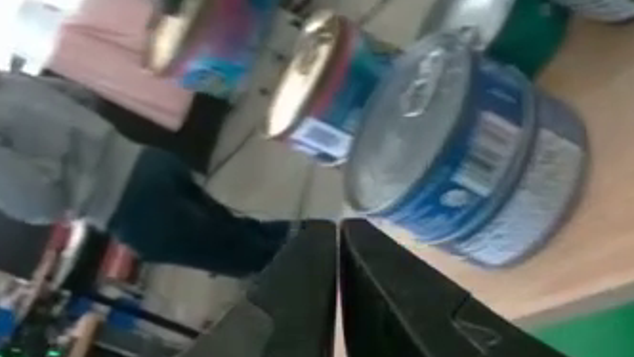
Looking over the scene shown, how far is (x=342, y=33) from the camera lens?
0.330 m

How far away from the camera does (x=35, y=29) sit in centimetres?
438.4

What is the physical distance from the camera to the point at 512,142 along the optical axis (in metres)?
0.234

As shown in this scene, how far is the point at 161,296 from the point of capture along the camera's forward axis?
415.6 centimetres

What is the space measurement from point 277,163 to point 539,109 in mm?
3692

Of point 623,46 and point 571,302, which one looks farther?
point 623,46

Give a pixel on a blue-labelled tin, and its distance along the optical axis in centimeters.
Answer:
(466, 149), 23.0 centimeters

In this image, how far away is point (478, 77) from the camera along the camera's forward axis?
235 mm

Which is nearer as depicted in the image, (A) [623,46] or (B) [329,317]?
(B) [329,317]

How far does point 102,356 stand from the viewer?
2701 mm

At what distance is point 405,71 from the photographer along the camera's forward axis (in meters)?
0.283

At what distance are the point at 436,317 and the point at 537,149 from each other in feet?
0.603

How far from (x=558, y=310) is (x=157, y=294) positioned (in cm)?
417.0

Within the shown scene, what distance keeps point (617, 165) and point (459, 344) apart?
200 millimetres

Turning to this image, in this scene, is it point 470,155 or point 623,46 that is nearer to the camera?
point 470,155

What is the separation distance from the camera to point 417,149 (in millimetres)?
242

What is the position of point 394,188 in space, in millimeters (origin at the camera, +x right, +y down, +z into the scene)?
(30, 3, 244)

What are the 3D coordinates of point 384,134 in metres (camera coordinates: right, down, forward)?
(0.029, -0.020, 0.275)
